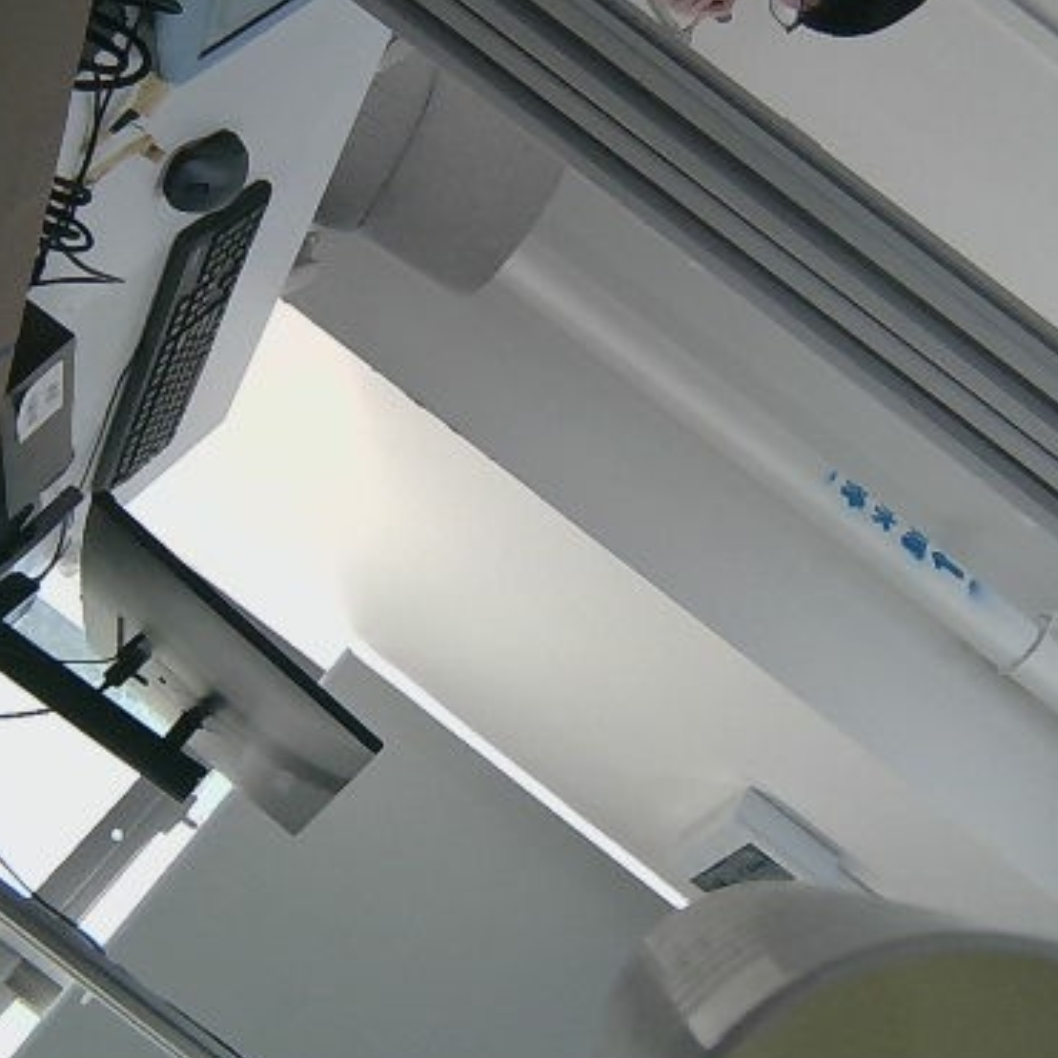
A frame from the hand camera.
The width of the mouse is 0.06 m.
